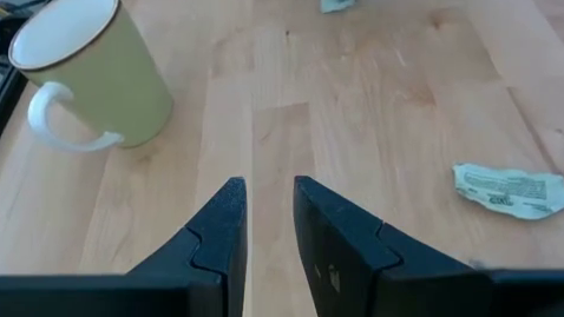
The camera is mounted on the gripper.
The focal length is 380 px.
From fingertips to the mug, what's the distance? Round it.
~20 cm.
